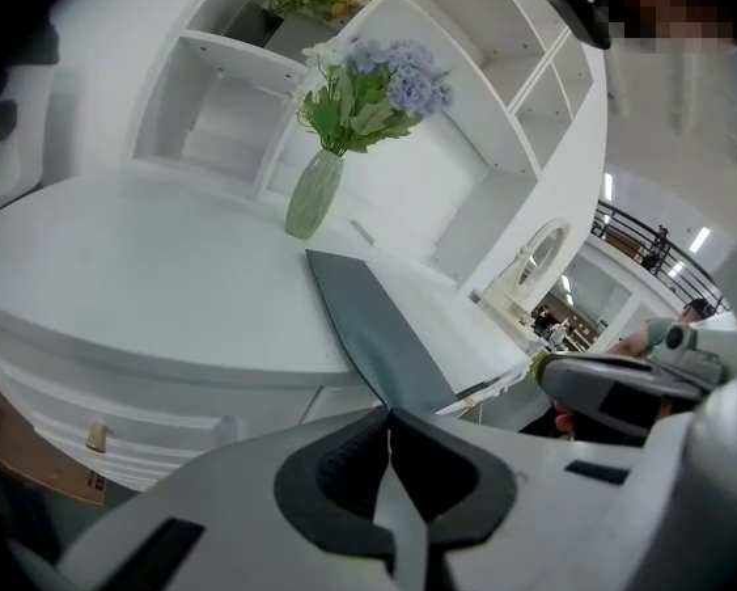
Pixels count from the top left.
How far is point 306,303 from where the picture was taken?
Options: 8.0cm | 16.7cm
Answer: 16.7cm
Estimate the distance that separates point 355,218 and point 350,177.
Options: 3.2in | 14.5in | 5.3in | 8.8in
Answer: 5.3in
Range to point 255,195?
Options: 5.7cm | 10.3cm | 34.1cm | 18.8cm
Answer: 34.1cm
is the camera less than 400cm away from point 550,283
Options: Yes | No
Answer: Yes
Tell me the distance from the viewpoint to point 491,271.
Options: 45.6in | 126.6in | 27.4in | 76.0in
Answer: 45.6in
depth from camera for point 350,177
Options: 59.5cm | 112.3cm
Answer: 59.5cm
